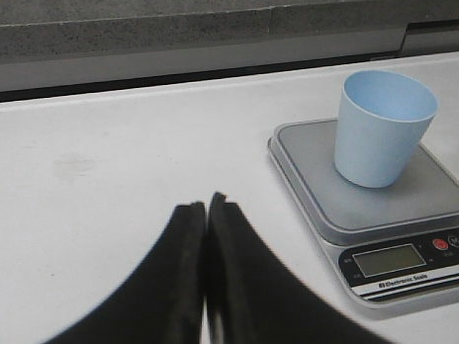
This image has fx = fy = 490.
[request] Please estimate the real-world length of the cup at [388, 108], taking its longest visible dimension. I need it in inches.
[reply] 4.0
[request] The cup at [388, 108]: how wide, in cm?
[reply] 6.6
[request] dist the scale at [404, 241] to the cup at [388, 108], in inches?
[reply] 4.5
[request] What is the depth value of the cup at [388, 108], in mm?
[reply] 428
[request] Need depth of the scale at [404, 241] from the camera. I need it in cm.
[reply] 40.0
